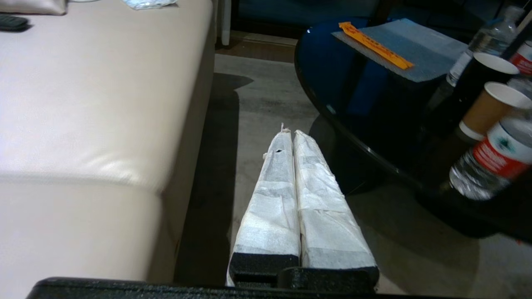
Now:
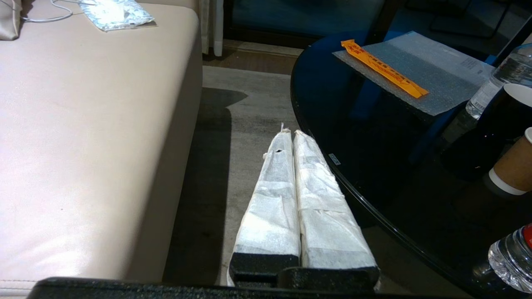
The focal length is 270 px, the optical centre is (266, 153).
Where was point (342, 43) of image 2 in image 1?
[340, 24]
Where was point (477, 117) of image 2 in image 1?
[454, 85]
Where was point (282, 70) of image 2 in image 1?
[285, 59]
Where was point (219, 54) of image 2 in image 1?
[227, 43]
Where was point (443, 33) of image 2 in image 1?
[438, 25]
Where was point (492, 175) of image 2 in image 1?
[462, 126]
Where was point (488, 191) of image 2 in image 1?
[458, 139]
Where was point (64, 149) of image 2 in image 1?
[116, 94]
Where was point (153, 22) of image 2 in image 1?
[176, 4]
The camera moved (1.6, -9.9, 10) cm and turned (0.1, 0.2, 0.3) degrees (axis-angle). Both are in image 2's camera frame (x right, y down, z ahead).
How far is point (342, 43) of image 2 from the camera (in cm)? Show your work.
Same point in image 1: (340, 24)
Lens distortion: small
With the camera's turn undone = (340, 24) rotated by (-0.1, -0.2, -0.3) degrees = (338, 24)
Shift in y = 24 - 43 = -19 px
Pixels from centre = 24 - 153 = -129 px
Depth = (focal length * move down - pixels from centre * move ahead) / shift = (270 * (-9.9) - (-129) * 10) / (-19) = (-2673 - (-1290)) / (-19) = -1383 / (-19) = 72.8 cm
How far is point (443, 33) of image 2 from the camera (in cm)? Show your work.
Same point in image 1: (438, 25)
Lens distortion: small
With the camera's turn undone = (438, 25) rotated by (-0.1, -0.2, -0.3) degrees = (436, 25)
Shift in y = 25 - 33 = -8 px, too small to triangulate
Depth by eye ≈ 174.9 cm
